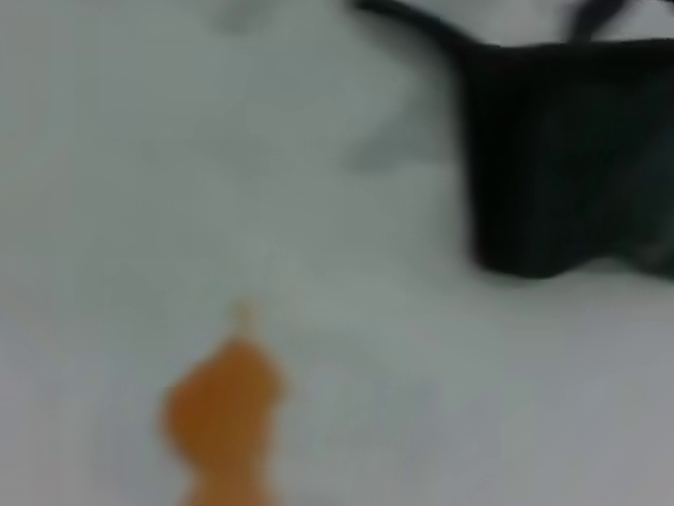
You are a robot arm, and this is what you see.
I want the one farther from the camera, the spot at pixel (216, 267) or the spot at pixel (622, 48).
The spot at pixel (622, 48)
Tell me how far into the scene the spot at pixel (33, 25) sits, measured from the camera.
38.4 centimetres
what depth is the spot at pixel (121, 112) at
37.8 centimetres
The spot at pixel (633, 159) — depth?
39.7 centimetres
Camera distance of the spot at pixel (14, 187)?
35.4 centimetres
